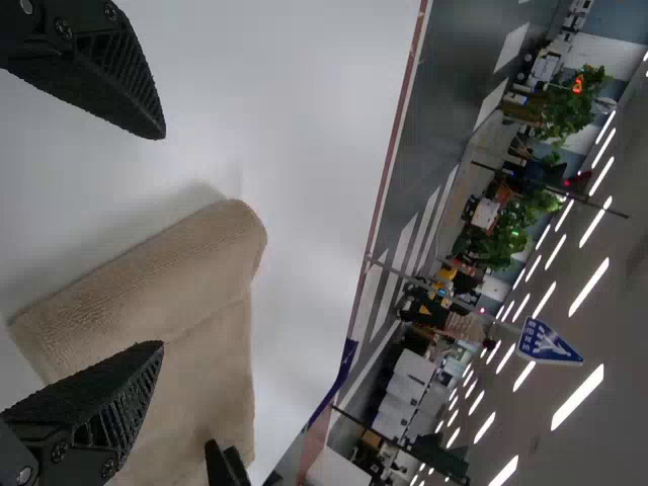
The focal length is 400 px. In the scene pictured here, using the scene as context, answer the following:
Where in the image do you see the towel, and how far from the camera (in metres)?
[192,335], 0.358 metres

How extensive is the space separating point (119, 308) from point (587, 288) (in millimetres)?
7167

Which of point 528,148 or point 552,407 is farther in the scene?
point 528,148

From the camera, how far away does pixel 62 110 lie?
0.200 m

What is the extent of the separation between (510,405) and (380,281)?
378.3 centimetres

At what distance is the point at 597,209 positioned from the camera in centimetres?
718.7

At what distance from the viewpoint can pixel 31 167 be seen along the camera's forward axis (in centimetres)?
19.9

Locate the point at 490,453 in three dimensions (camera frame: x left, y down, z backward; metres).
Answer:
(-2.776, 3.557, -6.539)

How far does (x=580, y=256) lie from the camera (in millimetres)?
6941

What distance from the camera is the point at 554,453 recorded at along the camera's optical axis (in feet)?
15.863

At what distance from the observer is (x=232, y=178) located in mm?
340

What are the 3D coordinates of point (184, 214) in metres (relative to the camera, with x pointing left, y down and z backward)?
(0.108, -0.019, -0.309)

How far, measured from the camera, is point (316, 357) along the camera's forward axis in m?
0.792

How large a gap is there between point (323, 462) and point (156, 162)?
23.181ft

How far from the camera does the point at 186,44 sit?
0.245 metres

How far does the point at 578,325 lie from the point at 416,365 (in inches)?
138.53

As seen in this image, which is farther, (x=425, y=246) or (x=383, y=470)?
(x=383, y=470)

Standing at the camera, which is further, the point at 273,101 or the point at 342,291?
the point at 342,291
